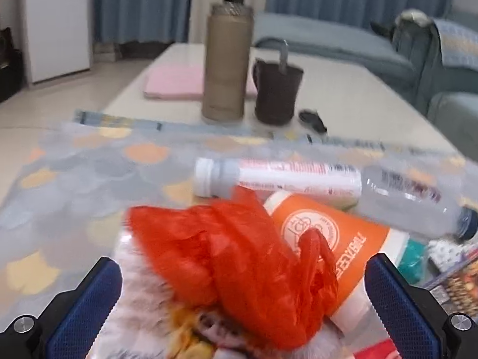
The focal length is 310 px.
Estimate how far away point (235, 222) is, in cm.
17.2
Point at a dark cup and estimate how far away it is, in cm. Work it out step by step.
Location: (278, 86)
Edge pixels: (257, 90), (296, 98)
Apparent size = √((296 - 257)² + (98 - 90)²) = 40 px
True size ≈ 6.6 cm
Distance = focal length × true size / apparent size = 310 × 6.6 / 40 = 51.1 cm
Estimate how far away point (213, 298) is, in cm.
17.1
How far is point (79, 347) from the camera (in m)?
0.069
